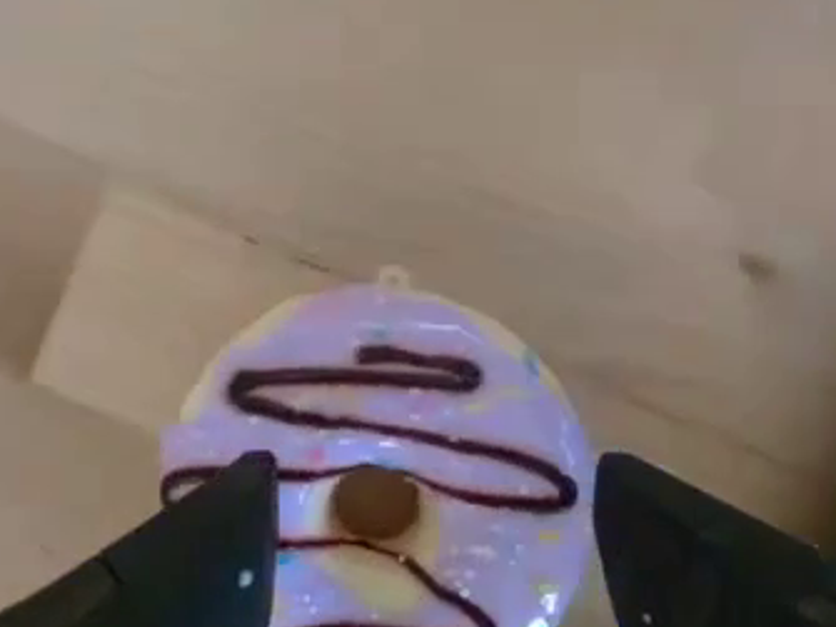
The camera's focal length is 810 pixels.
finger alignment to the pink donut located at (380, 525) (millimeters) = 10 left, then 28 down
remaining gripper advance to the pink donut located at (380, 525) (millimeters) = 34
